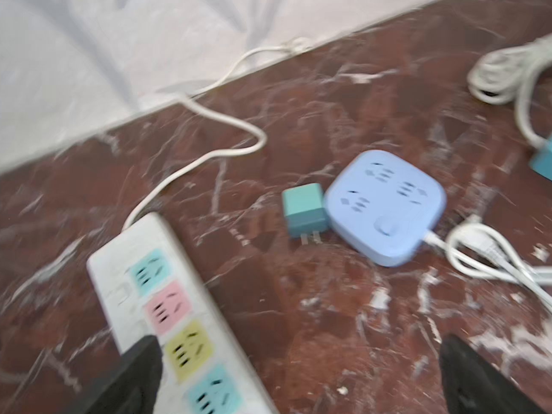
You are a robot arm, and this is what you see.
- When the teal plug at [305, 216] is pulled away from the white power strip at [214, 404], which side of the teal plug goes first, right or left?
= right
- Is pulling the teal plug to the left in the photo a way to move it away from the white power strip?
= no
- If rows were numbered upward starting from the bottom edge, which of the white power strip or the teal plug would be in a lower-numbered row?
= the white power strip
